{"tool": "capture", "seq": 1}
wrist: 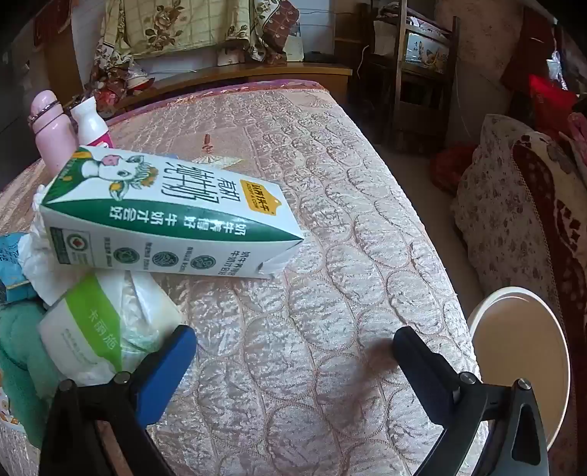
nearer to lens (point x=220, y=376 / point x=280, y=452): Point x=280, y=452
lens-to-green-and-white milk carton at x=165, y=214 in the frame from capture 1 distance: 78 millimetres
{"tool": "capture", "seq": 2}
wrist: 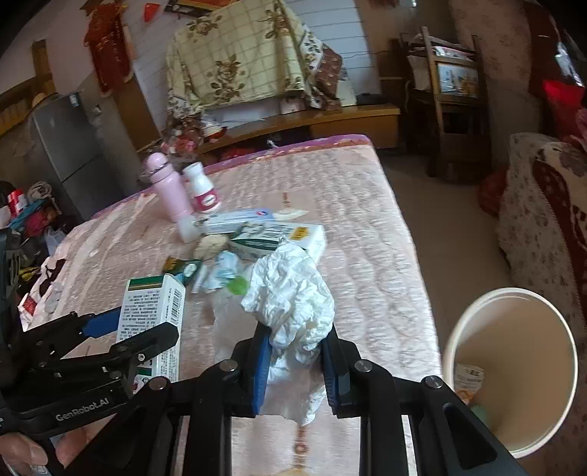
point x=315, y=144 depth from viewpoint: 666 millimetres
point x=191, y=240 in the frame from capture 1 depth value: 86 millimetres
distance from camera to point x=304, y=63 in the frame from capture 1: 1059 millimetres
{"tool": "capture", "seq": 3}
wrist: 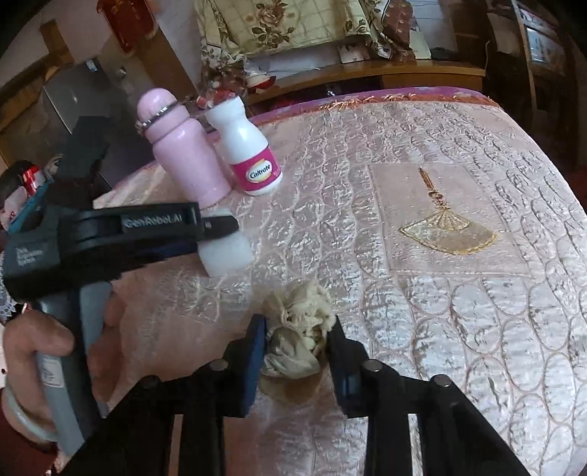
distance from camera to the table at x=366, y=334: 120 millimetres
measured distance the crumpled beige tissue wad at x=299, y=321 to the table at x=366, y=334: 44 millimetres
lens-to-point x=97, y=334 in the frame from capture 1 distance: 73 millimetres
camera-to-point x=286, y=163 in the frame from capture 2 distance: 598 millimetres
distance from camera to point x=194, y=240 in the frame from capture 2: 407 millimetres
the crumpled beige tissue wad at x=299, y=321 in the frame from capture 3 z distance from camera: 103 millimetres
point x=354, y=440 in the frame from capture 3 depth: 81 millimetres
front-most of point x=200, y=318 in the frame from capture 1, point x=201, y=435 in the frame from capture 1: Point x=201, y=435 in the frame from capture 1
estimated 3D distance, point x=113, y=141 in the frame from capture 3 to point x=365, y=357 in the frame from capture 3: 1959 millimetres
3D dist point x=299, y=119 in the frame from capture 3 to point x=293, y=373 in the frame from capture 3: 413 millimetres
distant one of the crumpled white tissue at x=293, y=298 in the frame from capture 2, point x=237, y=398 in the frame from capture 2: The crumpled white tissue at x=293, y=298 in the frame from capture 2
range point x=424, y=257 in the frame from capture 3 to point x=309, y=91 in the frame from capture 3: 1259 millimetres
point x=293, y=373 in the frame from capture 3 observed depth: 97 millimetres
